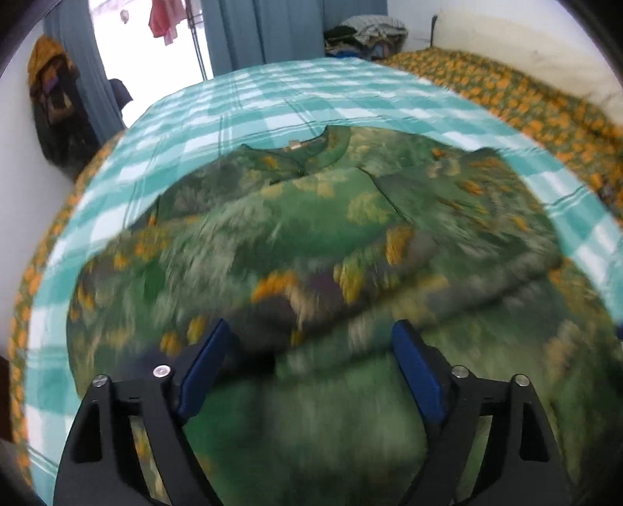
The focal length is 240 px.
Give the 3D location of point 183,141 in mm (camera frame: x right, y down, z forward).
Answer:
(-298, -279, 462)

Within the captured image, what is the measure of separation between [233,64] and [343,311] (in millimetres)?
2248

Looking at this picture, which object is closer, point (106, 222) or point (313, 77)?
point (106, 222)

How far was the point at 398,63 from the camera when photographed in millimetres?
973

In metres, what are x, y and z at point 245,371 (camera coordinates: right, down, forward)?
(-0.041, 0.071, 0.137)

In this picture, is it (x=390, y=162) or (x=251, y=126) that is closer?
(x=390, y=162)

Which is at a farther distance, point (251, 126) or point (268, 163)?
point (251, 126)

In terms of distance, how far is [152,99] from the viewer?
5.845 ft

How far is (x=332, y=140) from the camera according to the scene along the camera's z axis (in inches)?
13.19

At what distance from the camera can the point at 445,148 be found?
29.4cm

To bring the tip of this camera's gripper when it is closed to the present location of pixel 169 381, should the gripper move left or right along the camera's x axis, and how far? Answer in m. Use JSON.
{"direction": "left", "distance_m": 0.050}

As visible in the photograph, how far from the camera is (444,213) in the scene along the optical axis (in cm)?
20.6

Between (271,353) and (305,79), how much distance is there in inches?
38.17

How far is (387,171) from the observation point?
0.28 m

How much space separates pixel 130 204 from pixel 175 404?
0.41 metres

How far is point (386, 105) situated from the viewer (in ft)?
1.71

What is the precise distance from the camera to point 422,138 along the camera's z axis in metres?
0.31

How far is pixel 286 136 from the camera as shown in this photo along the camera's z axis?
40.7 centimetres

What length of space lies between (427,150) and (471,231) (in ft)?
0.57

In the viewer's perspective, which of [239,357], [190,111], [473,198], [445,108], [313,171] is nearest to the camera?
[239,357]

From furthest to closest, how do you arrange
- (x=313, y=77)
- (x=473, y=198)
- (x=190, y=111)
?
1. (x=313, y=77)
2. (x=190, y=111)
3. (x=473, y=198)

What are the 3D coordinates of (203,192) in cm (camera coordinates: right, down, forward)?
(-12.7, -8.0, 26.0)

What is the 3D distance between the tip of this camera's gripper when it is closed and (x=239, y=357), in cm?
5.3

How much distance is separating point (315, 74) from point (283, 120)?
607 mm

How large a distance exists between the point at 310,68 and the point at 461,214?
1.17 m

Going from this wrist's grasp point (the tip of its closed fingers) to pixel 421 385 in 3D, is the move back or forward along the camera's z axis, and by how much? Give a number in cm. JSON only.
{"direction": "back", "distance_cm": 5.3}

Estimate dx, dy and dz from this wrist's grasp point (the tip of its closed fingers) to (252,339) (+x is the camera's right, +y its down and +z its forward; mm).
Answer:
(-36, 16, 13)
